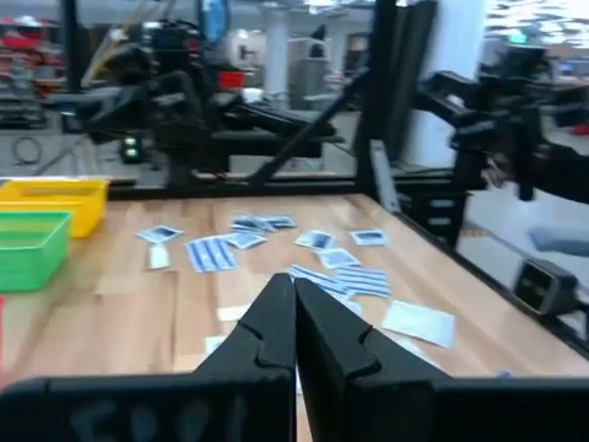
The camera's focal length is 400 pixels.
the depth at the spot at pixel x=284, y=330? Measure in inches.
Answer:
3 inches.
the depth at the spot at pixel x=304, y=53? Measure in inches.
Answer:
130 inches.
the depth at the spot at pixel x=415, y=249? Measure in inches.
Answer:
23 inches.
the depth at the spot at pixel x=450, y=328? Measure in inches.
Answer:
16 inches.
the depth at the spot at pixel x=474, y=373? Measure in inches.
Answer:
14 inches.
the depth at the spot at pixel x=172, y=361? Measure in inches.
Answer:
13 inches.
